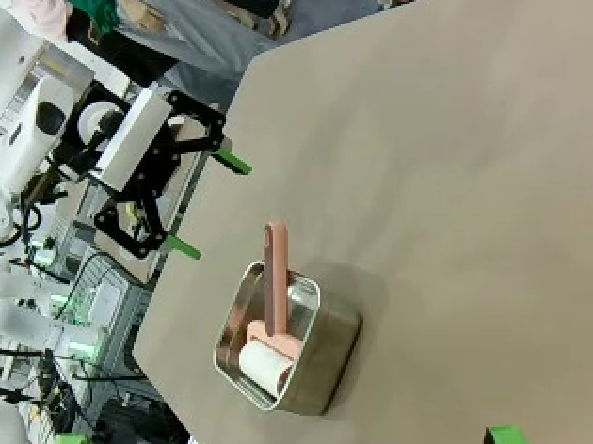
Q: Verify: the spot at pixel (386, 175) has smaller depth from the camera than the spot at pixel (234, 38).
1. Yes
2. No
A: 1.
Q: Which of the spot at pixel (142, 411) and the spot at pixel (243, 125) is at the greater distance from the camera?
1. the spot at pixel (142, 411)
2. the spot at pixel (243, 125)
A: 1.
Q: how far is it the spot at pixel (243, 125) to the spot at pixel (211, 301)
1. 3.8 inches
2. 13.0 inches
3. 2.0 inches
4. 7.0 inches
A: 2.
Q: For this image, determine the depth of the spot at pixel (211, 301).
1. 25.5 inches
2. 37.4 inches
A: 2.
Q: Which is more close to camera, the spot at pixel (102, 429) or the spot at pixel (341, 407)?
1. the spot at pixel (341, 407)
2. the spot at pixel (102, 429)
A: 1.
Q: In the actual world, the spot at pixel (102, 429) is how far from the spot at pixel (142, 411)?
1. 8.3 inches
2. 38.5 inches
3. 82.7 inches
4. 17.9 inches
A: 4.
